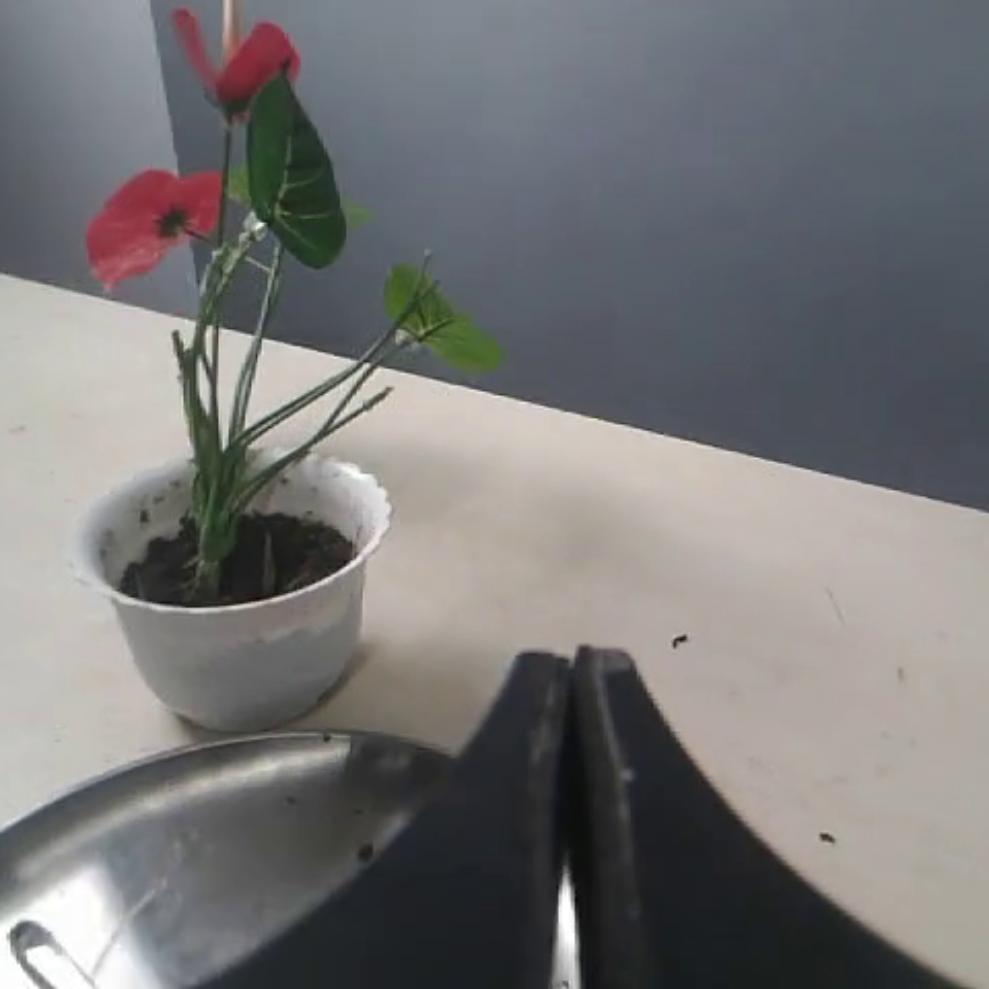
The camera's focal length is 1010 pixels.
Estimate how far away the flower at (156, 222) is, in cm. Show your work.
Physical size ≈ 4.1 cm
Edges: (132, 180), (170, 246)
Size in the image = √((170 - 132)² + (246 - 180)²) = 76 px
Depth = focal length · physical size / size in the image = 1010 · 4.1 / 76 = 54.5 cm
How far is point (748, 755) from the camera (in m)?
0.436
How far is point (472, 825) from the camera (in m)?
0.079
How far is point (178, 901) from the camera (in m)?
0.353
